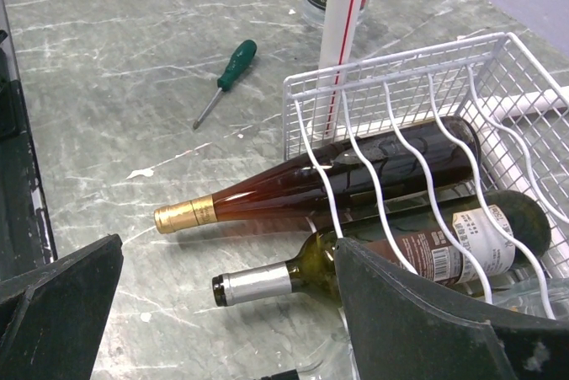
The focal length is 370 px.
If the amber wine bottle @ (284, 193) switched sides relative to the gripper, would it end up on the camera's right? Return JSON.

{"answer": "no"}

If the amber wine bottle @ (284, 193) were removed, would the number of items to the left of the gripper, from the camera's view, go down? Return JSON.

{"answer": "no"}

